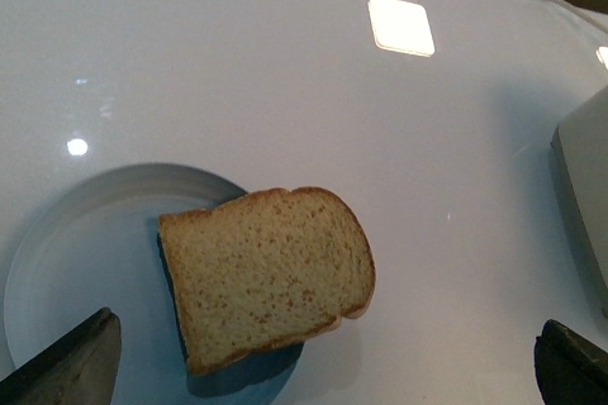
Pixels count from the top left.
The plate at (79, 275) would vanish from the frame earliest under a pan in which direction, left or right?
right
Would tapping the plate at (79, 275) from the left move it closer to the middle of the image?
yes
